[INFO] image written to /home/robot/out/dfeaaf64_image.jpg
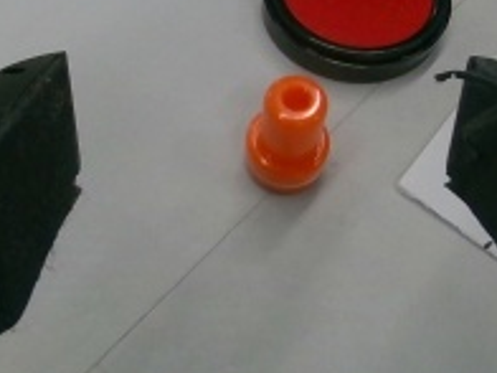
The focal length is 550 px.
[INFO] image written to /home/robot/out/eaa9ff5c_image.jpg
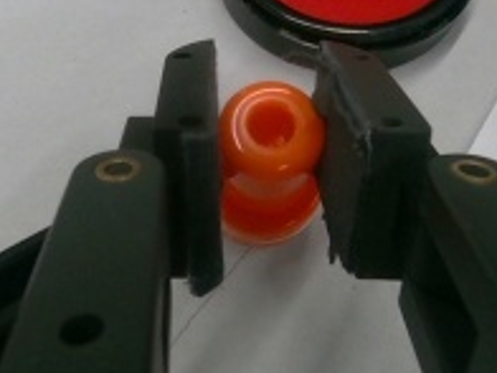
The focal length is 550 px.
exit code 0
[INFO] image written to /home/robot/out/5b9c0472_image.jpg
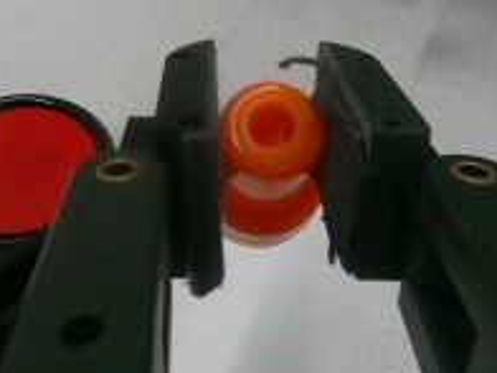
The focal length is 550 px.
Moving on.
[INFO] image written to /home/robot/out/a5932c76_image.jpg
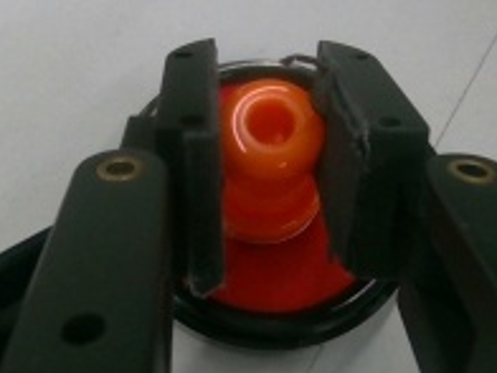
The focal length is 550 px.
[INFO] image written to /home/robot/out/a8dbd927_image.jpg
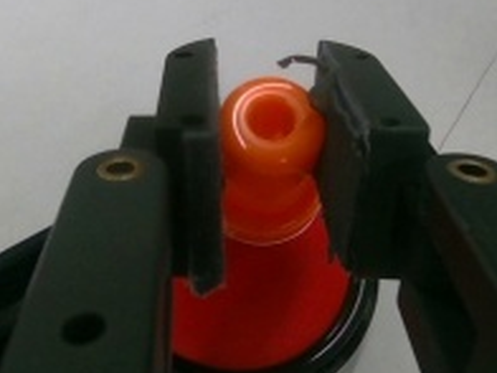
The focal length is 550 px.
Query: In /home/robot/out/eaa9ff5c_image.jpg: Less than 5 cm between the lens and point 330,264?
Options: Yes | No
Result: No
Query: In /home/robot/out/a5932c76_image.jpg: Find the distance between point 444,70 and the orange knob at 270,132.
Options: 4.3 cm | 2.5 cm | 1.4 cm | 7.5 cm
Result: 7.5 cm
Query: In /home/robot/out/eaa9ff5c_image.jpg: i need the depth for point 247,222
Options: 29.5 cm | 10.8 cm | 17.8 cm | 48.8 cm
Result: 10.8 cm
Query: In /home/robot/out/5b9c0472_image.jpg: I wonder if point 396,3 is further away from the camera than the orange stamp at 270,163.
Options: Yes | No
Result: Yes
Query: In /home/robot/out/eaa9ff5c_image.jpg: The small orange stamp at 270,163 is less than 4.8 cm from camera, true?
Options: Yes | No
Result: No
